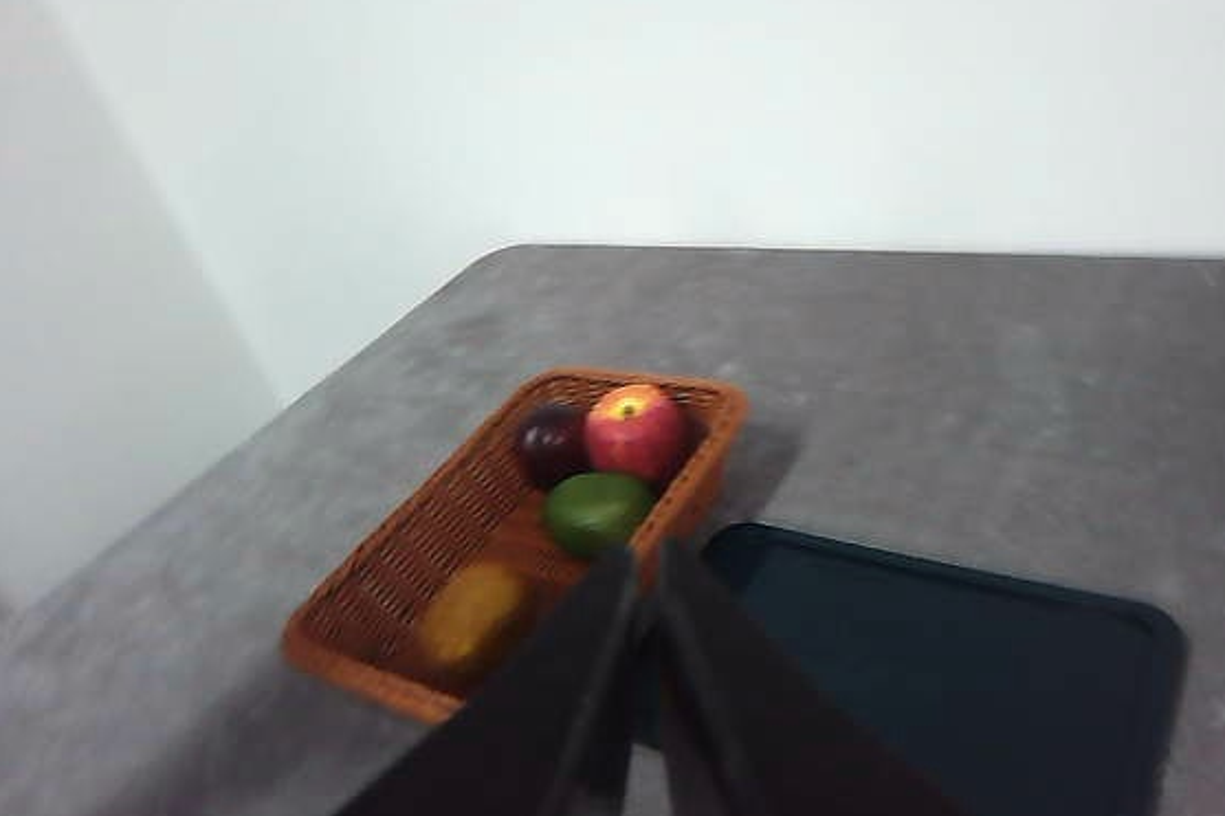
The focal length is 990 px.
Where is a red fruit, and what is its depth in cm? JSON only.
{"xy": [636, 434], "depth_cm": 63.8}
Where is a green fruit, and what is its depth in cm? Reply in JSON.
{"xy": [599, 511], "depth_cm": 60.7}
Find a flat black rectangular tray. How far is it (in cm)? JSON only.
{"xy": [955, 671], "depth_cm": 50.5}
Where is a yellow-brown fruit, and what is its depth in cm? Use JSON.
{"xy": [473, 614], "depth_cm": 56.1}
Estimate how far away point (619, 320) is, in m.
0.927
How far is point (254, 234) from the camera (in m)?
1.419
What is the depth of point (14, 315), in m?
1.332
